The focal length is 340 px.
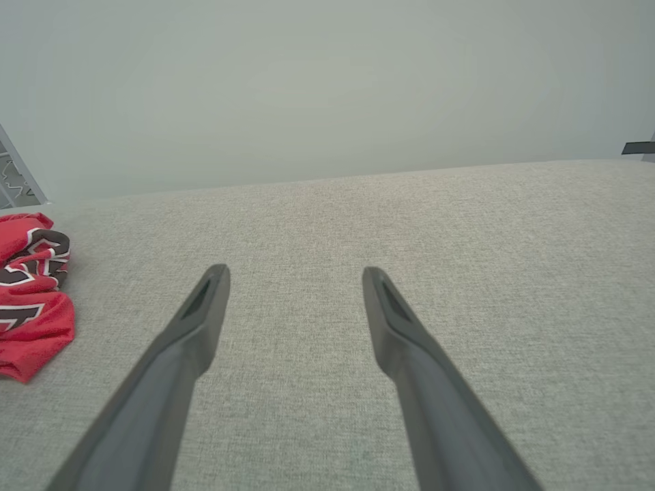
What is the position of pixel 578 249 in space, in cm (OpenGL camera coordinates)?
(17.8, -0.3, -25.8)

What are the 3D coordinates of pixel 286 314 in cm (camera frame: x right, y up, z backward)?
(-2.7, -4.5, -21.8)

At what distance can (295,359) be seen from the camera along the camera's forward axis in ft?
0.628

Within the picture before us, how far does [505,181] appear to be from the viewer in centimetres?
35.7

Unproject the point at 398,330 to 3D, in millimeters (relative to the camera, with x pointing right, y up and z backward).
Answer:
(17, -21, -84)

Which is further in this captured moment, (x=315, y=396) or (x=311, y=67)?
(x=311, y=67)

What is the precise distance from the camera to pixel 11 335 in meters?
0.186

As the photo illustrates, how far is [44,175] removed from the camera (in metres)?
0.661

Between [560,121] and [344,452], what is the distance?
605mm

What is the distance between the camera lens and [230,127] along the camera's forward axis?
0.578m

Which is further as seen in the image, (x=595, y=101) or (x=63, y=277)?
(x=595, y=101)

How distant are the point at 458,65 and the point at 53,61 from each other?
670 mm

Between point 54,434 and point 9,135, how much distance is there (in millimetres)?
760

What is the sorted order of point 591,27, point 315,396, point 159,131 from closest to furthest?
1. point 315,396
2. point 591,27
3. point 159,131

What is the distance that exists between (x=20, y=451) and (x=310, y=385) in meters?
0.160

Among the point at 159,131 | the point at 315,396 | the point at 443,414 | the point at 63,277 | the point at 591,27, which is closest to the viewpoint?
the point at 443,414

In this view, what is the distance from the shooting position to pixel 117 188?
0.669m

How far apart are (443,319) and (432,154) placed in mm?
447

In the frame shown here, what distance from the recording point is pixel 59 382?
18.3 cm

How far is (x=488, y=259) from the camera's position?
0.831 ft

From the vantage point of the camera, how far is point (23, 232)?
21.8cm

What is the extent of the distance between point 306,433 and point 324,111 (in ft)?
1.655

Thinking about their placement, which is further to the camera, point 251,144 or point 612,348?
point 251,144
